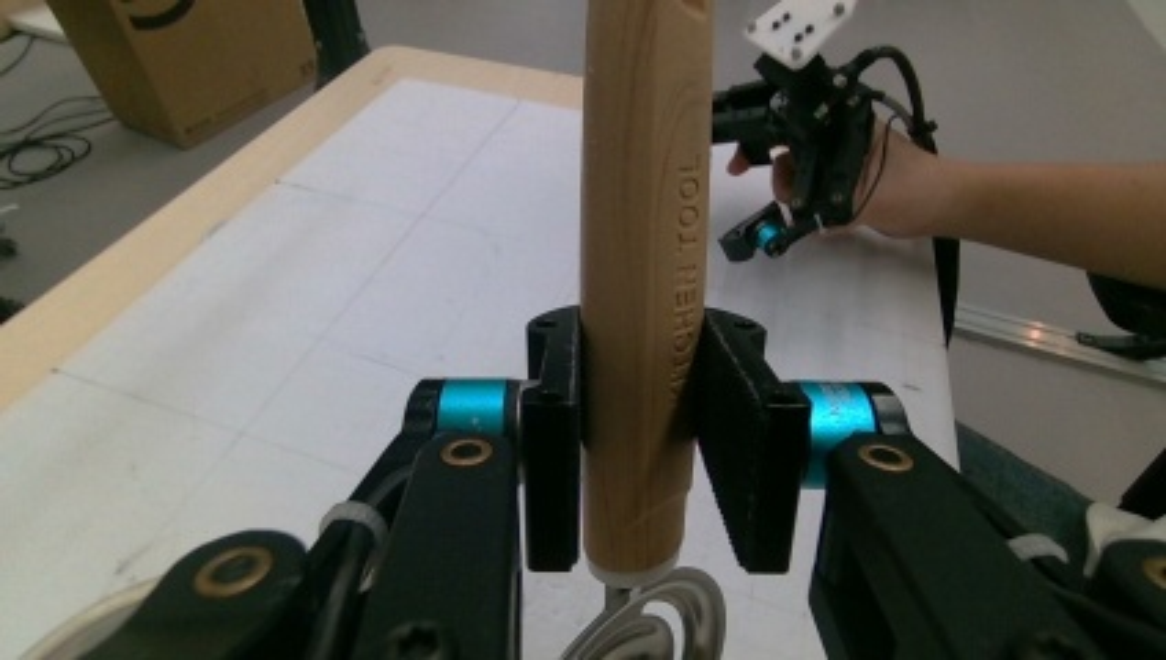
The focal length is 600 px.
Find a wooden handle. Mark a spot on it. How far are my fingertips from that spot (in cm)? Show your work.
Where the fingertips would meet: at (637, 363), depth ≈ 11.2 cm
Wooden handle: at (650, 34), depth ≈ 8.6 cm
Forward = object depth − fingertip depth = 8.6 − 11.2 = -2.6 cm
Right of the fingertips ≈ -0.1 cm
Down from the fingertips ≈ -4.9 cm
Distance = √(forward² + right² + down²) = √((-2.6)² + (-0.1)² + (-4.9)²) = 5.5 cm
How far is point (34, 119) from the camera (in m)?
1.746
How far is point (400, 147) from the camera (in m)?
0.539
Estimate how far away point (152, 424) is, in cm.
32.4
